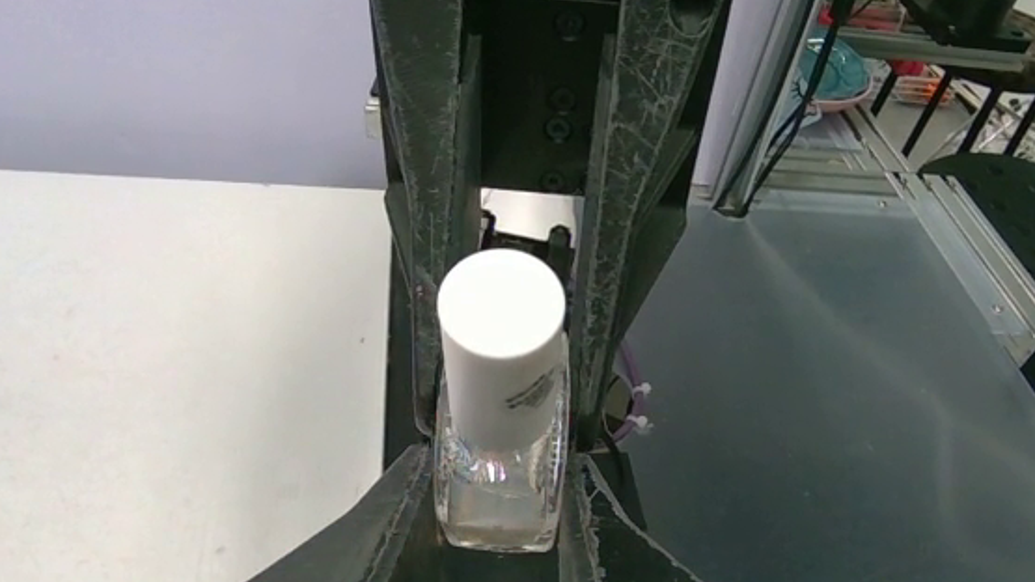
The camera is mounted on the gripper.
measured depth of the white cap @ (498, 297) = 0.10 meters
